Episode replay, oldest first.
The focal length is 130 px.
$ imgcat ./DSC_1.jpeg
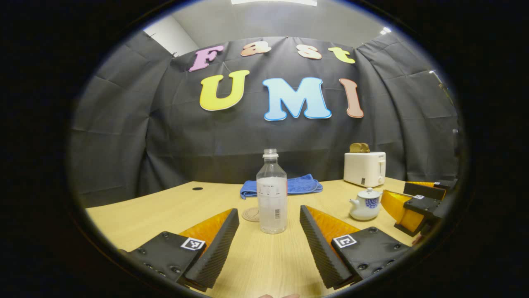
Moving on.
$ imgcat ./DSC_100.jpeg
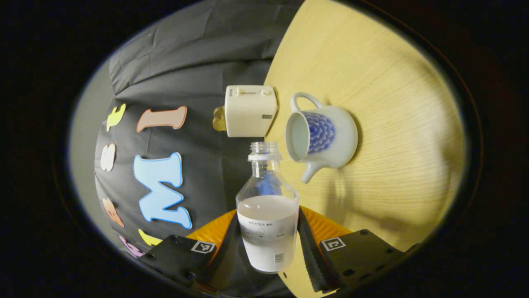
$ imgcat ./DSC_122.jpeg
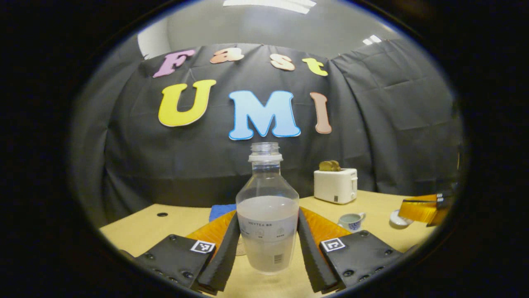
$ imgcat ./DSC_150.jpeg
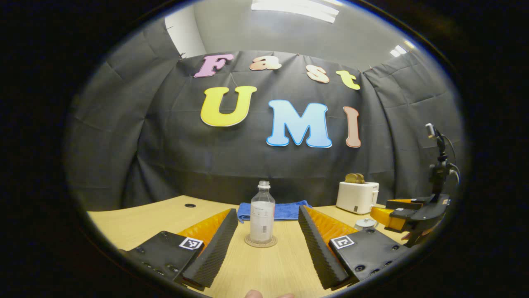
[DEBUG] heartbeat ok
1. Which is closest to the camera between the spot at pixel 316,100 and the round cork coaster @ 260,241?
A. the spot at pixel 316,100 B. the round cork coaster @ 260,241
B. the round cork coaster @ 260,241
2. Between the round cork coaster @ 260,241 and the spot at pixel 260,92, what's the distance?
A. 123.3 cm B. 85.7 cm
B. 85.7 cm
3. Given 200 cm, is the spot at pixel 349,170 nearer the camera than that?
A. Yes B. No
A. Yes
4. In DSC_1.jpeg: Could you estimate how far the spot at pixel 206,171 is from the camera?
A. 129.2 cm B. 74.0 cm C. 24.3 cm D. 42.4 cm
B. 74.0 cm
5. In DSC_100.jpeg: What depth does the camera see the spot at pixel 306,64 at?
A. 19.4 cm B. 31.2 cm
A. 19.4 cm
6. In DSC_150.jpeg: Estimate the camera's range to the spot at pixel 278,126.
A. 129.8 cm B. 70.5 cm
B. 70.5 cm
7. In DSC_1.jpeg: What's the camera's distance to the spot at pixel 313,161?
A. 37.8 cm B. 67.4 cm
B. 67.4 cm
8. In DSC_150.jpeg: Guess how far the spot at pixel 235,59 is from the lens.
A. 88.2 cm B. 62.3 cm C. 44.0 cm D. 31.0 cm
A. 88.2 cm
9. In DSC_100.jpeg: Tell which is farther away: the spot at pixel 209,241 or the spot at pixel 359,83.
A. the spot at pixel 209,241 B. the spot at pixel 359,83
B. the spot at pixel 359,83
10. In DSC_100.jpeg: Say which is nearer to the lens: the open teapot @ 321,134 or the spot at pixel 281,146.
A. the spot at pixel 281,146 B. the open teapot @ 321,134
B. the open teapot @ 321,134
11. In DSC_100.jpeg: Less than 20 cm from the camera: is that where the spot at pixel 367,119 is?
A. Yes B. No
A. Yes
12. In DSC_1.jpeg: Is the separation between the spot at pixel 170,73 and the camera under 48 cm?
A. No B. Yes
A. No
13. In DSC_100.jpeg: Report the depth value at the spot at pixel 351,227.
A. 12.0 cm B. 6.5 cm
A. 12.0 cm
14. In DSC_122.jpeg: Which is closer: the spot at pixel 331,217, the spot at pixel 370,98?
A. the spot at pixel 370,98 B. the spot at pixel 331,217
B. the spot at pixel 331,217
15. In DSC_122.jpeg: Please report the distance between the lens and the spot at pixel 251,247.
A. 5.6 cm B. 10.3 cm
B. 10.3 cm
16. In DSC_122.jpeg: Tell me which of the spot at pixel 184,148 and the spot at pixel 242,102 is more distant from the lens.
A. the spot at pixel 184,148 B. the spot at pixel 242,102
B. the spot at pixel 242,102
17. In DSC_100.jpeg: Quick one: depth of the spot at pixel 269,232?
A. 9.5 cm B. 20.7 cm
A. 9.5 cm
